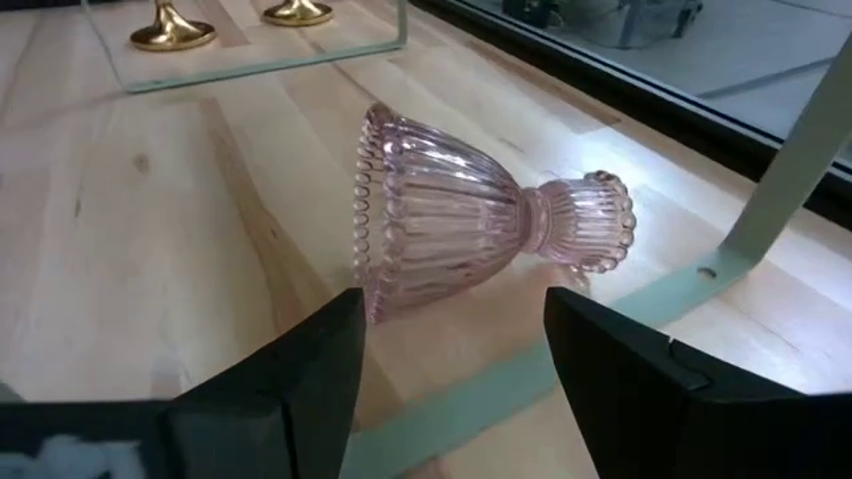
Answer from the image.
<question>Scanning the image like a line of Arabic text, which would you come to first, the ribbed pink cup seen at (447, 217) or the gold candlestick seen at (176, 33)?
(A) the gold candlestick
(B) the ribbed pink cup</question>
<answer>B</answer>
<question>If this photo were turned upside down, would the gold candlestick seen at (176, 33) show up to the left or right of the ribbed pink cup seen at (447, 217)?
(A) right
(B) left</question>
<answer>A</answer>
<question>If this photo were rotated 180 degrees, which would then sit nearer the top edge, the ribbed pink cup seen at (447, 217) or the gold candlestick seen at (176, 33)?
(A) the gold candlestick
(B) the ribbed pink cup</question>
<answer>B</answer>
